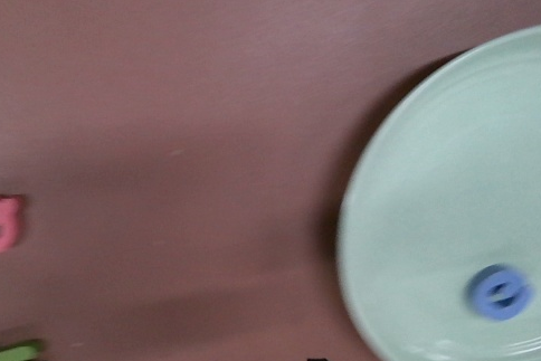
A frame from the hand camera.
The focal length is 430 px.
Locate the green plate with one point. Return JSON.
=> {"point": [428, 230]}
Where in the image can you see the blue letter? Return JSON.
=> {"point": [499, 292]}
